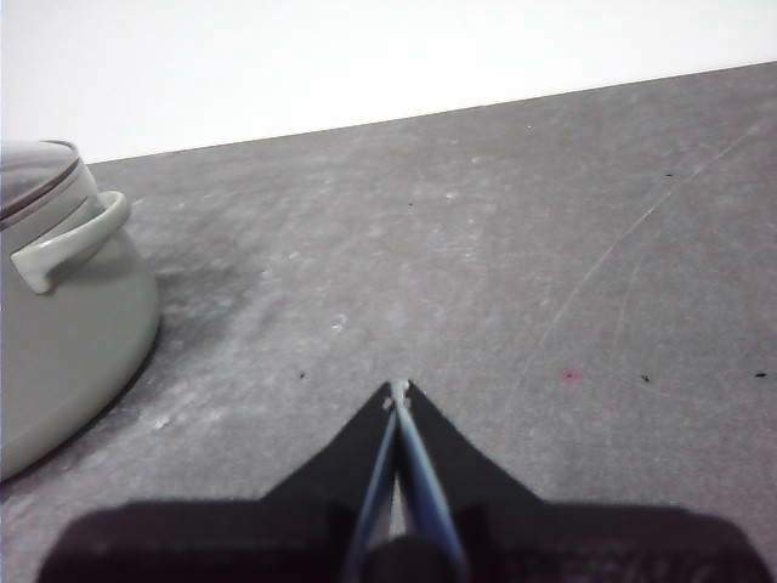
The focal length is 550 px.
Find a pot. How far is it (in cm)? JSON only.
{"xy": [79, 288], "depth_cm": 30.5}
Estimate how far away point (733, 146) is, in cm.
48.0
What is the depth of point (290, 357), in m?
0.358
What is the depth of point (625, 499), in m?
0.230
